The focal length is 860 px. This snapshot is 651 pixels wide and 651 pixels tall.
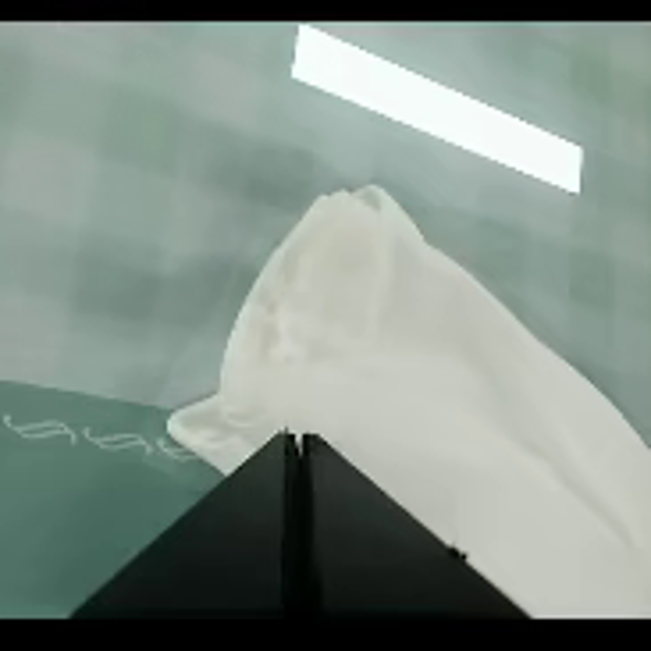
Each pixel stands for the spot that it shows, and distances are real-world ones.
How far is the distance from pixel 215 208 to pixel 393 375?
0.127 m

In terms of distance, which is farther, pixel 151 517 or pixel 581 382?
pixel 581 382

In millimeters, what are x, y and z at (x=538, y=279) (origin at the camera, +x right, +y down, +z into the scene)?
(135, -29, 542)

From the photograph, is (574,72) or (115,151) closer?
(115,151)

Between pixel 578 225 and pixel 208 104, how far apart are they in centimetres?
26.5

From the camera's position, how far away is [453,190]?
0.520 m

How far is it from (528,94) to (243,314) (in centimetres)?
27.5

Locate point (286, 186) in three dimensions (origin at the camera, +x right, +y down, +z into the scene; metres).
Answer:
(-0.021, -0.075, 0.459)

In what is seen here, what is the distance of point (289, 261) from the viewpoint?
443mm

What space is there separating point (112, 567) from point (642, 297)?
1.310 ft

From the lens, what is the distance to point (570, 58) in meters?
0.604

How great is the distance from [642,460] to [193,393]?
0.980 ft

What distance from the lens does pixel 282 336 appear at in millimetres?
427

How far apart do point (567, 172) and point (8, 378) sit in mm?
387

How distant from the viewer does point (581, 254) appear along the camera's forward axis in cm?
56.6

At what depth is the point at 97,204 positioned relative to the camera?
1.321 feet

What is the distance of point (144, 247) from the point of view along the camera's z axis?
0.410 metres

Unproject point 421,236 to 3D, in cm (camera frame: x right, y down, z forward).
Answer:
(5.5, -5.1, 49.0)

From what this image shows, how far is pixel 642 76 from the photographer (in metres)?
0.641

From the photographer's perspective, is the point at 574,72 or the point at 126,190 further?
the point at 574,72

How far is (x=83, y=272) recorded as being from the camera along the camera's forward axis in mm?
392
